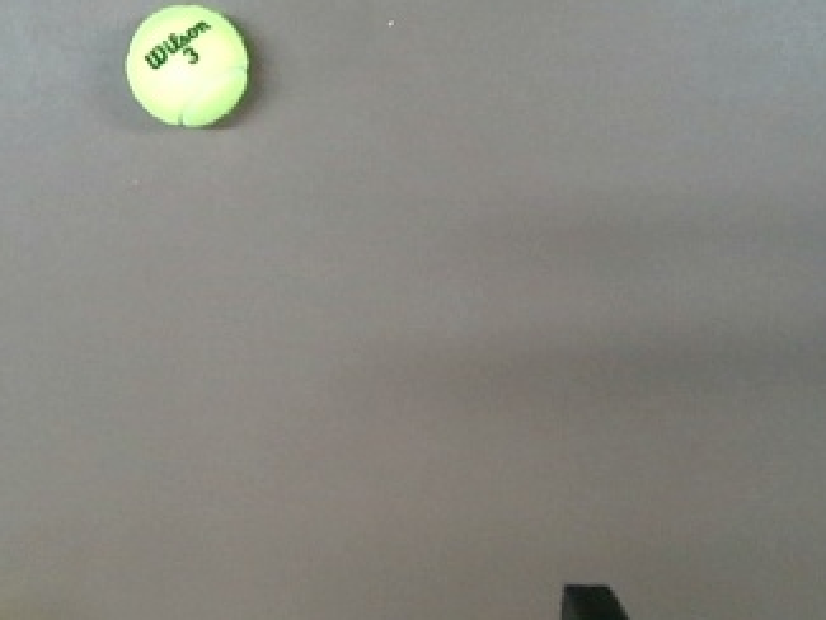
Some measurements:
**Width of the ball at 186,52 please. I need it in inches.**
2.6 in

